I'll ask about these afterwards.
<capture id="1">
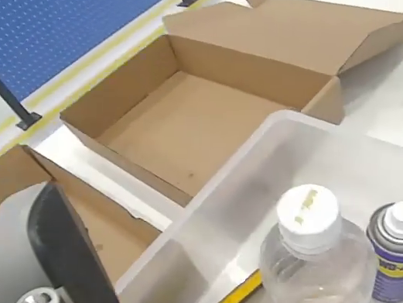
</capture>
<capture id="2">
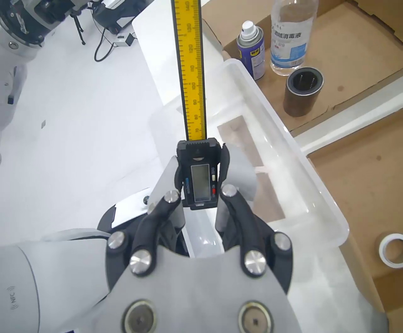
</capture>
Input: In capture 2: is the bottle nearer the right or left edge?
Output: Right.
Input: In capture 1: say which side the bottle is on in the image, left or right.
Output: Right.
